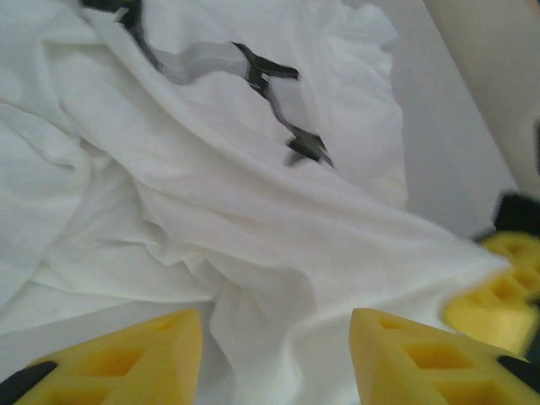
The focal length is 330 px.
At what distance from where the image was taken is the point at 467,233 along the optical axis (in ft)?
1.525

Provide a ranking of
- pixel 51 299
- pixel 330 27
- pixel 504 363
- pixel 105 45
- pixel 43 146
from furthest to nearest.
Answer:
pixel 330 27 > pixel 105 45 > pixel 43 146 > pixel 51 299 > pixel 504 363

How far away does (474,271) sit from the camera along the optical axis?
16.6 cm

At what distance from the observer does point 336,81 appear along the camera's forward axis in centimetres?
42.7

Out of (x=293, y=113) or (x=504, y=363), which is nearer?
(x=504, y=363)

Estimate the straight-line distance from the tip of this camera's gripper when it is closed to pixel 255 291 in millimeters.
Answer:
112

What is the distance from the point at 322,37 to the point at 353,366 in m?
0.443

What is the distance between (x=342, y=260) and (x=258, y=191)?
0.071 metres

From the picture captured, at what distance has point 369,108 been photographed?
17.43 inches

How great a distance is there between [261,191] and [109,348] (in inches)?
5.95

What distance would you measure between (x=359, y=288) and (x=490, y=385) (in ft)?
0.368

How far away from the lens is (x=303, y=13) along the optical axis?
0.438 metres

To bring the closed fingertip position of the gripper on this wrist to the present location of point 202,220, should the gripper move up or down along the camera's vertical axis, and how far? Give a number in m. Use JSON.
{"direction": "up", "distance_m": 0.022}

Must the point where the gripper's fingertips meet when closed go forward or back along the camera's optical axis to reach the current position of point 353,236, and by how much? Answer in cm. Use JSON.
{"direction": "forward", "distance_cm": 9.1}

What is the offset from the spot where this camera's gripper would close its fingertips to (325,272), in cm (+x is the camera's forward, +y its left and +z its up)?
(8.1, -2.7, -0.2)

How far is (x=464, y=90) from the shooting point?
1.980ft

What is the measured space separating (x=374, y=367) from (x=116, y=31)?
0.919 ft

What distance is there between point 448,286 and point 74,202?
0.802 feet

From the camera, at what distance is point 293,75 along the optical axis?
0.375m

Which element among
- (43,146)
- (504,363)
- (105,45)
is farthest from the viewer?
(105,45)

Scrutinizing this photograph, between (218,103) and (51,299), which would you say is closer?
(51,299)

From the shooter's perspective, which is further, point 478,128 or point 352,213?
point 478,128

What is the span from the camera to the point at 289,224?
199 millimetres

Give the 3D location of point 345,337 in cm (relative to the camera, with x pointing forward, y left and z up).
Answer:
(17.0, -3.9, -7.0)

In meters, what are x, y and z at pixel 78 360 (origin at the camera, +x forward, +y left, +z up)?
(0.065, 0.038, -0.031)

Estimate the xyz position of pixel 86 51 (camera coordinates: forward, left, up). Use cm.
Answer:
(27.5, 15.4, 12.7)

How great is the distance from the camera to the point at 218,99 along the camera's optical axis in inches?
11.88
